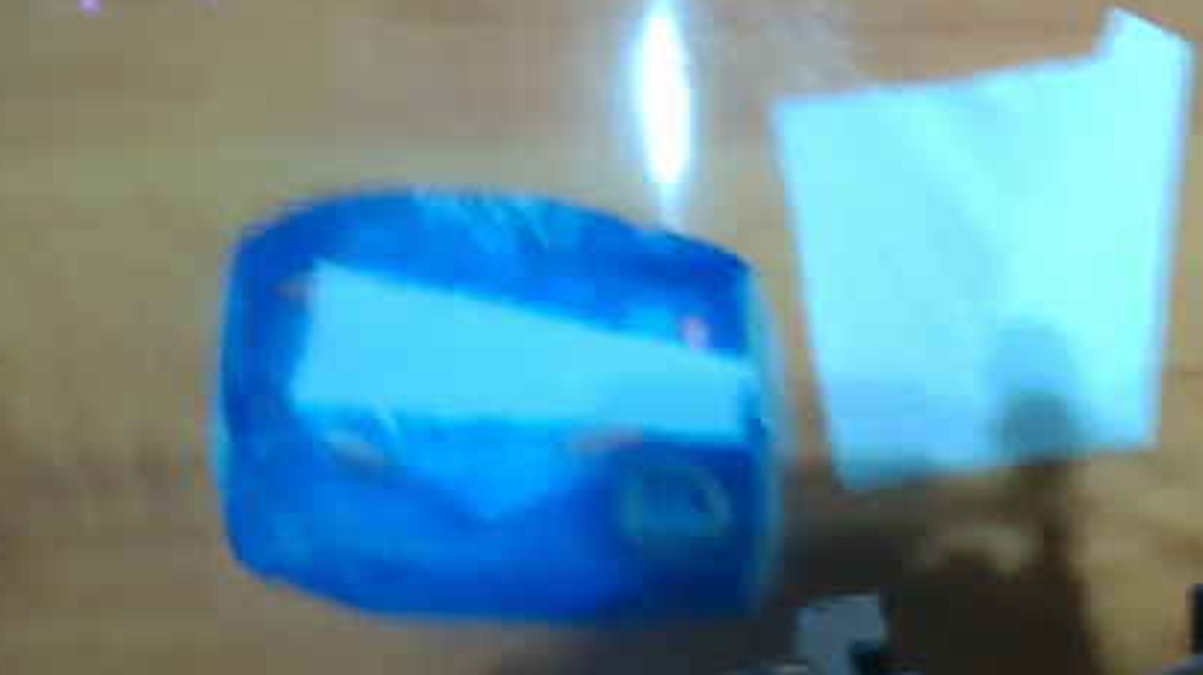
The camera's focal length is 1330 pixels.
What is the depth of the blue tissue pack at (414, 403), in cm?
34.4
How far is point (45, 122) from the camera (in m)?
0.381
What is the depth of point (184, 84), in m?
0.384
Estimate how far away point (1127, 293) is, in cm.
41.3
